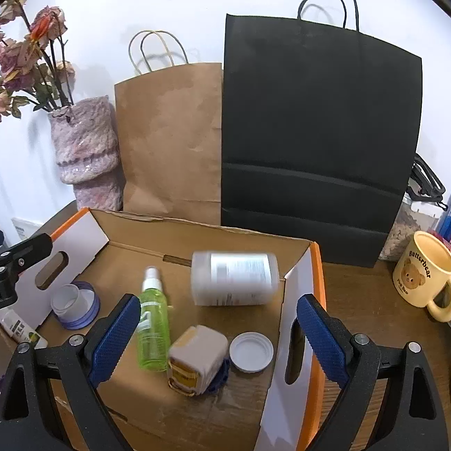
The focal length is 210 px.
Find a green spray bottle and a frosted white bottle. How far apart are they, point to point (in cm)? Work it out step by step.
Green spray bottle: pixel (153, 330), depth ≈ 17.3 cm
Frosted white bottle: pixel (235, 278), depth ≈ 20.2 cm
Difference in the image plane ≈ 8.7 cm
Depth difference = 20.2 − 17.3 = 2.9 cm
Total distance = √(difference in the image plane² + depth difference²) = √(8.7² + 2.9²) = 9.2 cm
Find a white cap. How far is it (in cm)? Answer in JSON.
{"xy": [251, 351], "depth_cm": 17.2}
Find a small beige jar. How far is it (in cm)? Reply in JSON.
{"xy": [196, 357], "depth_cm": 13.1}
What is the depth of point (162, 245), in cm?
28.4
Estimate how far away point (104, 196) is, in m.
0.364
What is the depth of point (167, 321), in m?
0.196
